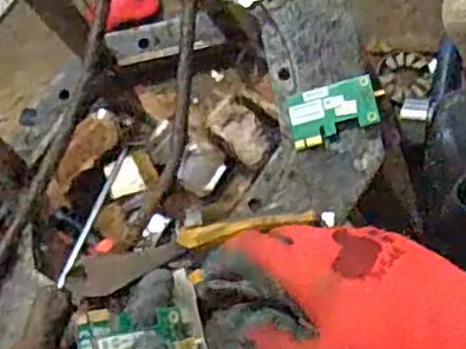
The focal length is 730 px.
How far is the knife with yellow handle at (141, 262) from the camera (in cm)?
50.4
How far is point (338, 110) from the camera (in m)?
0.533
